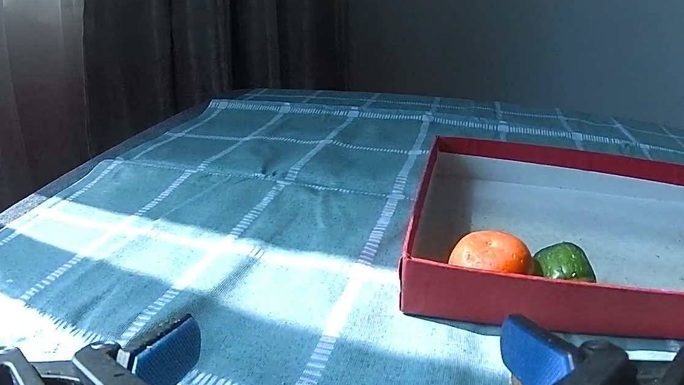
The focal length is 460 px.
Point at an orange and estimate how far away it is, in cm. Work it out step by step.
Location: (490, 250)
Edges: (455, 245), (531, 256)
Apparent size = √((531 - 455)² + (256 - 245)²) = 77 px
True size ≈ 3.9 cm
Distance = focal length × true size / apparent size = 460 × 3.9 / 77 = 23.3 cm
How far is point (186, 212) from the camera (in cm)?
32.4
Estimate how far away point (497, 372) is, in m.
0.187
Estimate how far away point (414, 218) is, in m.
0.251
